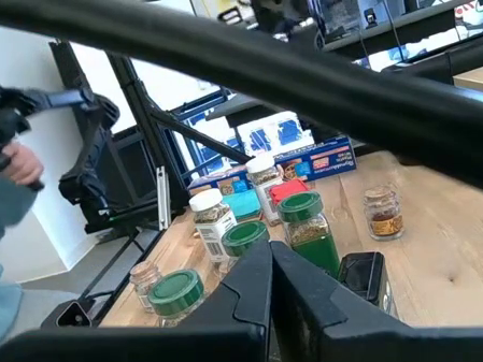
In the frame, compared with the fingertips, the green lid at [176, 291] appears lower.
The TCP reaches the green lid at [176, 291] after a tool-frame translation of 5.9 cm left, 11.4 cm down and 13.8 cm forward.
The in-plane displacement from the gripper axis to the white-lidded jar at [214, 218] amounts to 4.4 cm left and 15.2 cm down.
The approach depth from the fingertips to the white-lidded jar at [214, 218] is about 36.2 cm.
